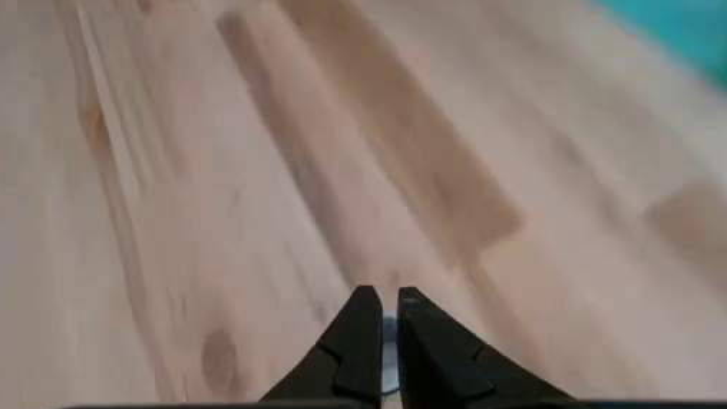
Camera distance of the surface at (559, 316)?
Somewhere near 19.4 cm.
what depth is the surface at (704, 149) at
I'd estimate 22.4 cm.
Please tell me the depth of the surface at (676, 312) as seen from the camera.
Approximately 18.9 cm.
From where this photo was taken, how far away is the surface at (29, 286)?
The camera is 23.4 cm from the surface at (29, 286).
Using depth, how far is the surface at (267, 273) from the surface at (704, 149)?
Roughly 21.4 cm in a straight line.
Need depth of the surface at (724, 376) from the camera.
About 17.6 cm from the camera.
Camera distance of the surface at (267, 273)?
The camera is 22.1 cm from the surface at (267, 273).
From this vantage point, how far off is the surface at (125, 182)?
26.1 cm or so.
